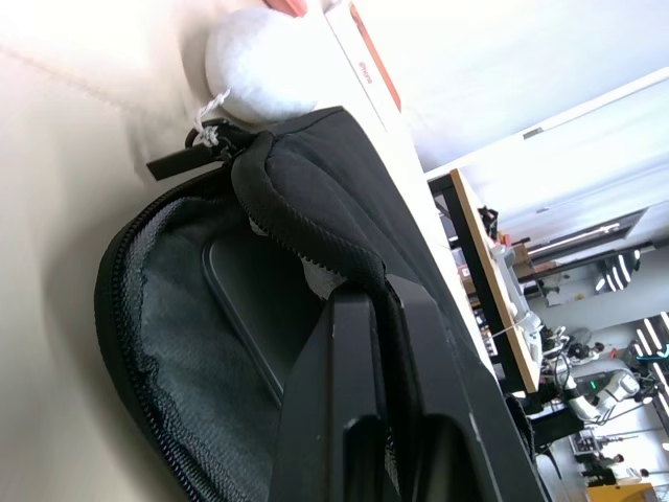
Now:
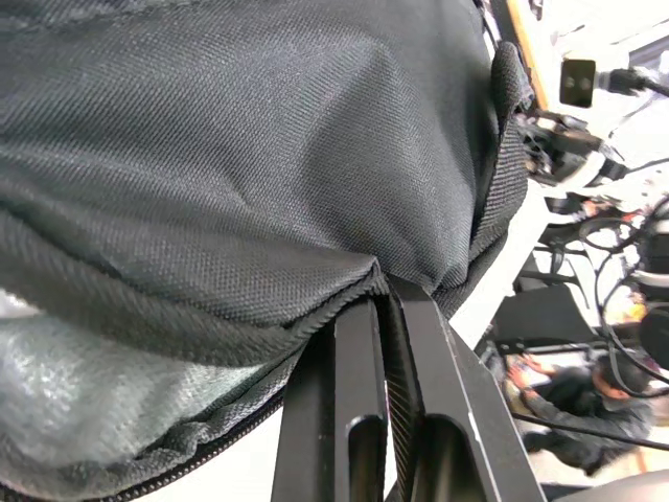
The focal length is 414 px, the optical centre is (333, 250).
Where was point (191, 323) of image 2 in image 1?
moved
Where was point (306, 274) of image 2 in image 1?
moved
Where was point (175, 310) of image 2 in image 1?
moved
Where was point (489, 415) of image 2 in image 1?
on the gripper
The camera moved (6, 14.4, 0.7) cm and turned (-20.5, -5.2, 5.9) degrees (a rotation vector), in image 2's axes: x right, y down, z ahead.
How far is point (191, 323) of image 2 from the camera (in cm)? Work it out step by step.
Same point in image 1: it moved, so can't triangulate
Depth ~ 6.3 cm
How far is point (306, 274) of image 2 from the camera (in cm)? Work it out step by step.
Same point in image 1: it moved, so can't triangulate
Depth ~ 7.4 cm
